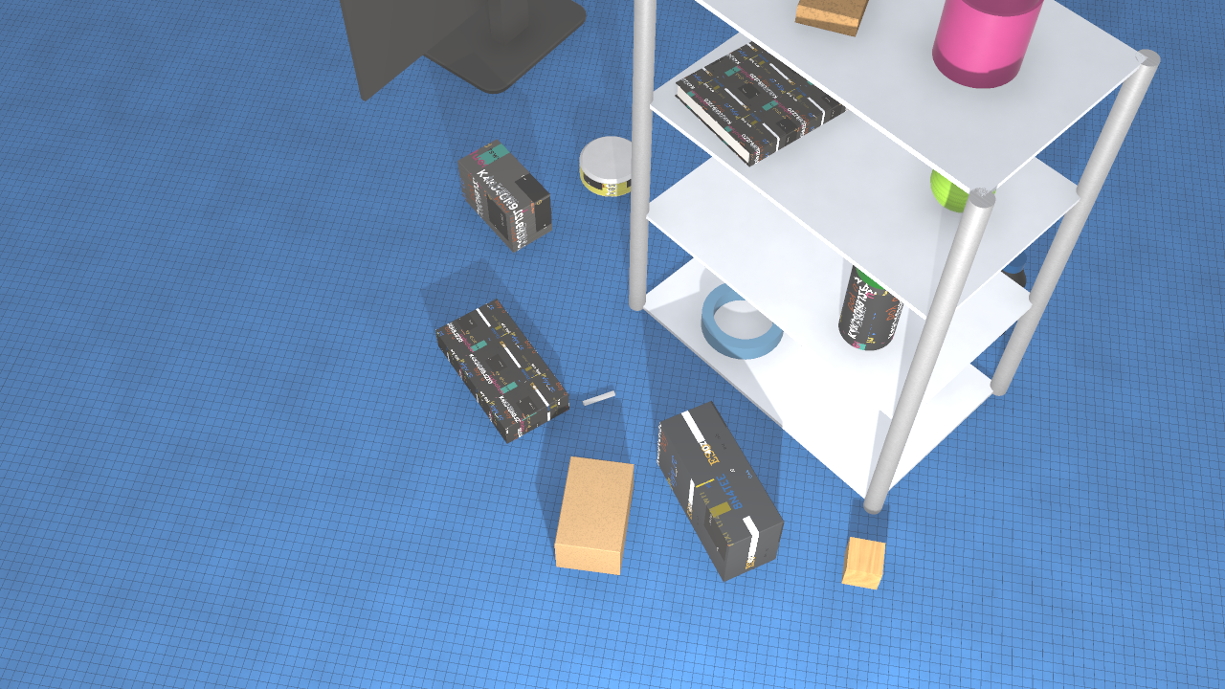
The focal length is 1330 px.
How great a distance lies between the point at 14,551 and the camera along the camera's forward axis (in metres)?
1.507

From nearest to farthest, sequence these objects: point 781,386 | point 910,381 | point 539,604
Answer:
1. point 910,381
2. point 539,604
3. point 781,386

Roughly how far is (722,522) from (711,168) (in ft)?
1.398

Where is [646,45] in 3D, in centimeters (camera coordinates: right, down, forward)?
(3.3, -29.5, 131.5)

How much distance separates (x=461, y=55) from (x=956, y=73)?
3.139ft

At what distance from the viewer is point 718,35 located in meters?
1.968

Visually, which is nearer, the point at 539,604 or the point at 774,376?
the point at 539,604

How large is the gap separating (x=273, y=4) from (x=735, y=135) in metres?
0.969

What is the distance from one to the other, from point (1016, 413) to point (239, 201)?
1042mm

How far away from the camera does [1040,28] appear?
1.192 m

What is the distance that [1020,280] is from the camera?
1585 mm

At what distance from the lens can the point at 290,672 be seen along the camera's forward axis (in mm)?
1429

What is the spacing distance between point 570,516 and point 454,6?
77.0cm

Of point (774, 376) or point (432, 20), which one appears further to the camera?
point (432, 20)

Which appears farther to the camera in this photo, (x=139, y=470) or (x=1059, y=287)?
(x=1059, y=287)

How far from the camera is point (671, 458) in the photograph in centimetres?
150.2

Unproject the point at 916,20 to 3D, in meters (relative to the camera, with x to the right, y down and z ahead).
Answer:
(0.273, -0.291, 1.197)

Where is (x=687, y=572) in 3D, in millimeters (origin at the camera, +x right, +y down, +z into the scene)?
(84, 255, 1493)

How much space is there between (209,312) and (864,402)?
0.827m

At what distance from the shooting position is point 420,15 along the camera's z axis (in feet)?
5.856

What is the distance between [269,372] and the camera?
1.640m

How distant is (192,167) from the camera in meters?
1.825

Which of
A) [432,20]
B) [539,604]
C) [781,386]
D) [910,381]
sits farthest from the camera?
[432,20]
